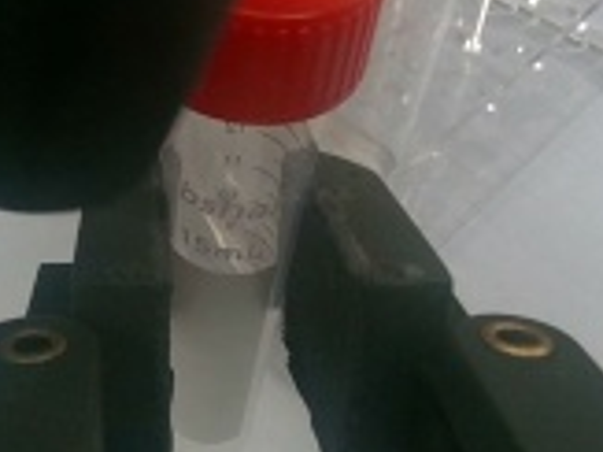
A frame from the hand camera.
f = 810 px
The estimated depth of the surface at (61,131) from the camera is 1.8 in.
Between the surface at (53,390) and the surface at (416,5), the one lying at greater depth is the surface at (416,5).
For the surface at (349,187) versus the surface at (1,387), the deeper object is the surface at (349,187).
